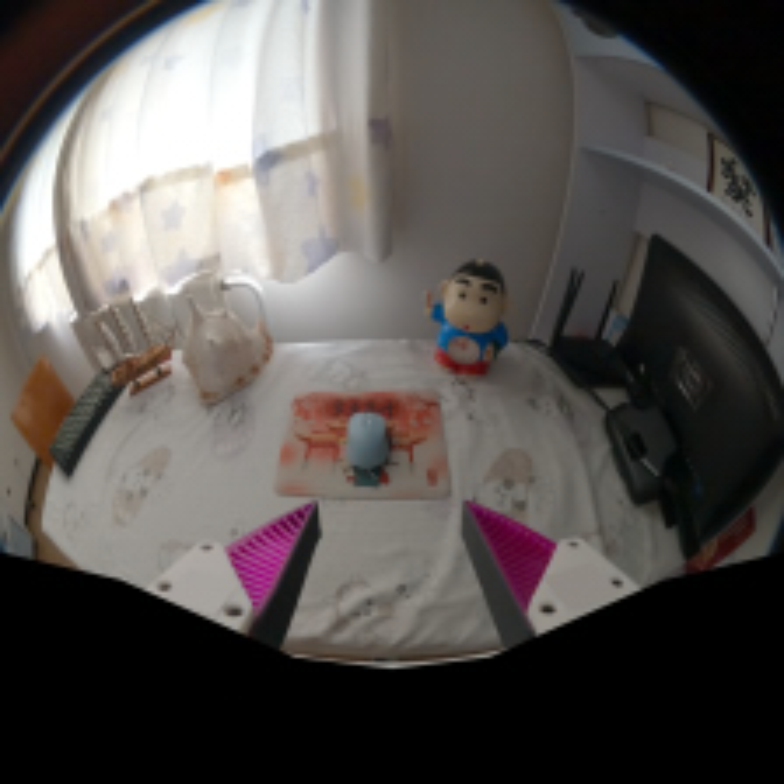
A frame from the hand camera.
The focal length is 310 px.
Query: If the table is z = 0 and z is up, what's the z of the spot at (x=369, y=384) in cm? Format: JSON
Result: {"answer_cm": 0.0}
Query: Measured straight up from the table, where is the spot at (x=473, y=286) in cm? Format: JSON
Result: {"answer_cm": 19.4}
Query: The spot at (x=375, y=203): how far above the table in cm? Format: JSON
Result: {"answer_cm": 27.0}
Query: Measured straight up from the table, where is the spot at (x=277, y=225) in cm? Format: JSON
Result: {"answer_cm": 24.5}
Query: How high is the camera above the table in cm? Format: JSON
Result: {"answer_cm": 41.4}
